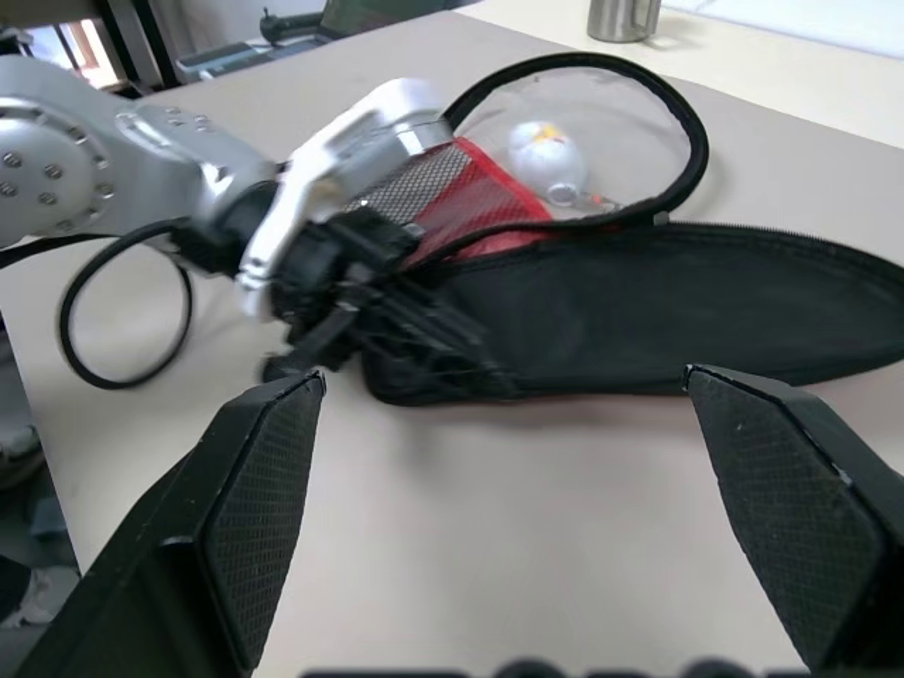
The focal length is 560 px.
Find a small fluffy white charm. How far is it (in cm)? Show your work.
Location: (547, 163)
Edges: (511, 133), (583, 190)
Size in the image = √((583 − 511)² + (190 − 133)²) = 92 px
Real size ≈ 6.8 cm
Depth = focal length × real size / size in the image = 560 × 6.8 / 92 = 41.4 cm
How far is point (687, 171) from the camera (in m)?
0.338
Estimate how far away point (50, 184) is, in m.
0.213
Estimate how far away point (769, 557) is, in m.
0.078
